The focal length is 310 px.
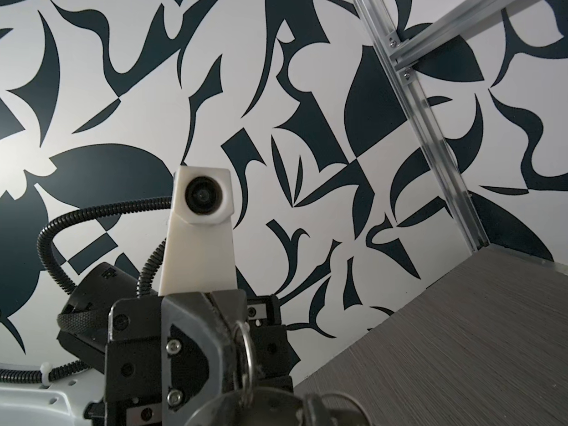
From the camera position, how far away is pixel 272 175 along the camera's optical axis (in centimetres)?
62.7

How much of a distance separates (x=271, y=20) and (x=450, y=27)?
0.30m

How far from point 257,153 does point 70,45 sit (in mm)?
365

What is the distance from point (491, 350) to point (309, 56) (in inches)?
22.08

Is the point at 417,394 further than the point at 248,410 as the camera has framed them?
Yes

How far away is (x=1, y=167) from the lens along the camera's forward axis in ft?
1.77

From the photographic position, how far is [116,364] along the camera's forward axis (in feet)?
0.48

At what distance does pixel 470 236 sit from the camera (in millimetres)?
695

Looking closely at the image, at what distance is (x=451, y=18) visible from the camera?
0.46 m

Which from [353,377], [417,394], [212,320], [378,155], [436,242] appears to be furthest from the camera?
[436,242]

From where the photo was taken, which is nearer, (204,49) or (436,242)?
(204,49)

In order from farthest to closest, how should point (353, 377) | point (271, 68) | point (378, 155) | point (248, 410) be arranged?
point (378, 155), point (271, 68), point (353, 377), point (248, 410)

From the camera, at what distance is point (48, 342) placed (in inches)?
23.38

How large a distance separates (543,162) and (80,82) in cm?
76.7

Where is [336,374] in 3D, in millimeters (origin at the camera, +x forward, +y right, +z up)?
(584, 101, -298)

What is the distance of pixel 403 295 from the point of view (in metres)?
0.72

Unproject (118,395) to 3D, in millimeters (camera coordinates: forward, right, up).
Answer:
(145, -84, -86)

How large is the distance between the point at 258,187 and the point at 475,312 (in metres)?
0.44

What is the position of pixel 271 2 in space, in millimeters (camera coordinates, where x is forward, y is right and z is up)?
(585, -26, 360)

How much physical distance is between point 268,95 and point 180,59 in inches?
6.76

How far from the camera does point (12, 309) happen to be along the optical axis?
0.57 metres

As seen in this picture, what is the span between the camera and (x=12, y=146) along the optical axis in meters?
0.54

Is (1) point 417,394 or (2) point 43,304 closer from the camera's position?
(1) point 417,394
